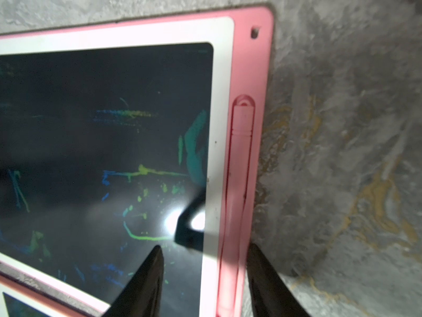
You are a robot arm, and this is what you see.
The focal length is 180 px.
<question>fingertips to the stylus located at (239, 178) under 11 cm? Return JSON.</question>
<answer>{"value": true}</answer>
